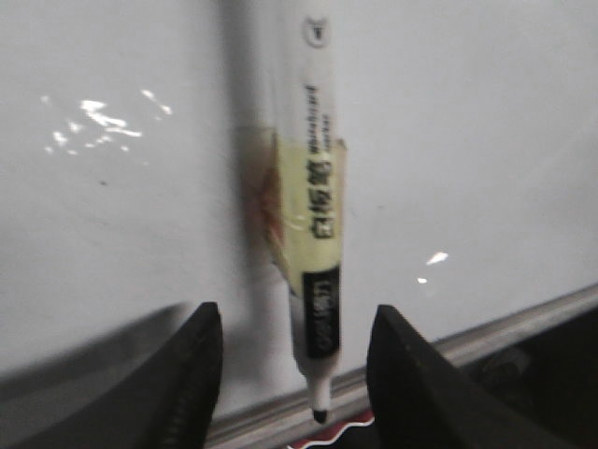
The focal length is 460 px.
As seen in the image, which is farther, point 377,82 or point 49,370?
point 377,82

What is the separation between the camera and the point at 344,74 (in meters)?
0.139

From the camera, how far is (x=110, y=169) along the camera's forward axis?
4.21 inches

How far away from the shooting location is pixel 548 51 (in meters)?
0.203

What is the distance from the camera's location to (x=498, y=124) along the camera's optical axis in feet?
0.654

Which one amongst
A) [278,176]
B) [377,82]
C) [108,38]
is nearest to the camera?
[108,38]

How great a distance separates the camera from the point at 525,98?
0.673 feet

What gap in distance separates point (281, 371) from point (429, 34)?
127 mm

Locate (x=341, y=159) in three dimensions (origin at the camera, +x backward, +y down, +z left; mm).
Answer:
(-134, -14, -12)

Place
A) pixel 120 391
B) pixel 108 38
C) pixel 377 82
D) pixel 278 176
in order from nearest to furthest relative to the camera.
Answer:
pixel 120 391
pixel 108 38
pixel 278 176
pixel 377 82

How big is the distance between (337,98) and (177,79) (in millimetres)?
51

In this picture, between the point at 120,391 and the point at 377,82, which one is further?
the point at 377,82

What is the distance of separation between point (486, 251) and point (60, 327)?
0.192m

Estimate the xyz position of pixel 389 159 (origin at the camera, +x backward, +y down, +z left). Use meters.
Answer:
(-0.164, -0.016, -0.032)

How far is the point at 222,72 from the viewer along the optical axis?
0.378 feet

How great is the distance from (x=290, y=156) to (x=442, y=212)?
107 mm

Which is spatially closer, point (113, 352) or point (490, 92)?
point (113, 352)

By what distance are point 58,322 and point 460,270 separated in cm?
17.4

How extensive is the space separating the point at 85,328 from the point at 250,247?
0.159ft

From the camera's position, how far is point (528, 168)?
229 millimetres

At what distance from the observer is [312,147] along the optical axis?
0.358ft

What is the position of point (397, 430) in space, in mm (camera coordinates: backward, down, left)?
(-96, 46, -20)

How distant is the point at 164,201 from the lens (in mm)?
117
